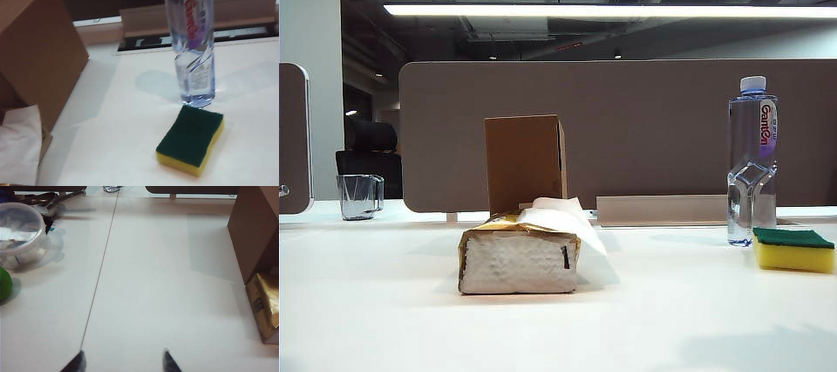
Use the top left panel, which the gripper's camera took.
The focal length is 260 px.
Width of the sponge at pixel (191, 135) greater than 0.03 m? Yep.
The sponge at pixel (191, 135) — real length? Use m. Tell me briefly. Roughly 0.11 m.
From this vantage point, how far off is the sponge at pixel (191, 135)? Use m. Tell me briefly. I'd say 0.39 m.
